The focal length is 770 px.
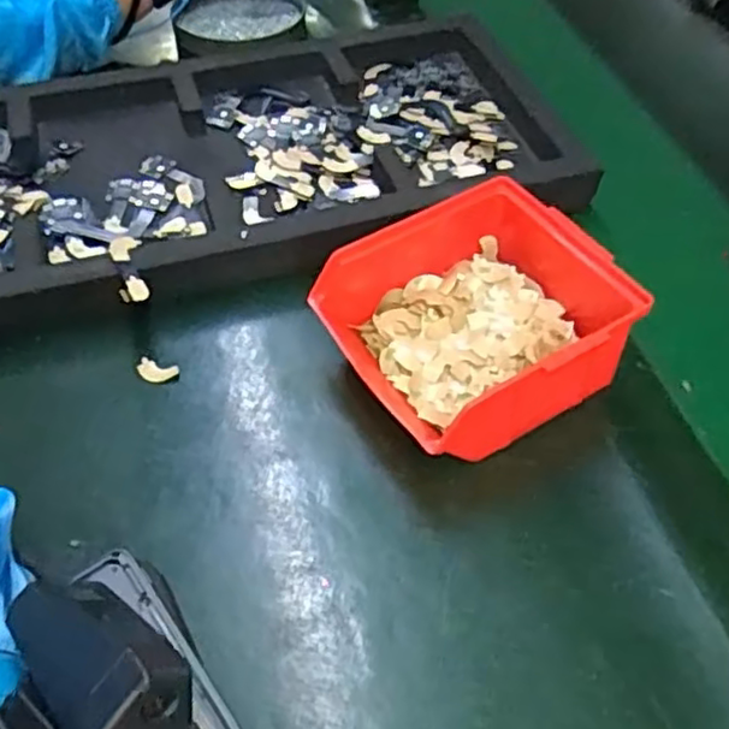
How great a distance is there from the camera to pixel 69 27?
1.898 ft

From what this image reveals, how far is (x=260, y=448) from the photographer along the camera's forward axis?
0.395 m

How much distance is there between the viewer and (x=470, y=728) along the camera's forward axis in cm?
31.2

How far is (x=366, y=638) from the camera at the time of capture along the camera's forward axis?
0.335 m

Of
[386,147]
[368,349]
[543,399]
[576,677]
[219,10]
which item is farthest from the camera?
[219,10]

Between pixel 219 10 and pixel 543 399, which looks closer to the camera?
pixel 543 399

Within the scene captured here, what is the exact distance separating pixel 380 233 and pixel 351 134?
0.560ft

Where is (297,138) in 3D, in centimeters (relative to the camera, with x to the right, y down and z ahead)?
(-4.7, -16.0, 54.3)

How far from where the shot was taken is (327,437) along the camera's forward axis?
15.89 inches

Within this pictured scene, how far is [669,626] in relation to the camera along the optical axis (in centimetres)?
33.8

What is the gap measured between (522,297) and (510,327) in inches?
1.01

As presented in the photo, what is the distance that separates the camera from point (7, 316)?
0.439 metres

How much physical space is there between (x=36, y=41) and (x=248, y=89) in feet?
0.521

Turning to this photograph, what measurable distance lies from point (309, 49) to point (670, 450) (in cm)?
41.5

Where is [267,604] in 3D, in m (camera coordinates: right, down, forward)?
(-0.043, 0.107, 0.342)

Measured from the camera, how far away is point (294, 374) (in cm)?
42.8

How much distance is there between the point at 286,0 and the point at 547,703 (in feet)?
2.068

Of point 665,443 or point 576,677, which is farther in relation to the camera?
point 665,443

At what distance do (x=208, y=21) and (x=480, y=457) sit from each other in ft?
1.581

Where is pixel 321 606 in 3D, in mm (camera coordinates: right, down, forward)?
(-19, 109, 344)

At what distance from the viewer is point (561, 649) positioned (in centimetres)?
33.4

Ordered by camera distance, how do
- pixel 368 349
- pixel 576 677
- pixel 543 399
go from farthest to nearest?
pixel 368 349 → pixel 543 399 → pixel 576 677

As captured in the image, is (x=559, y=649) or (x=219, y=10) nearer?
(x=559, y=649)
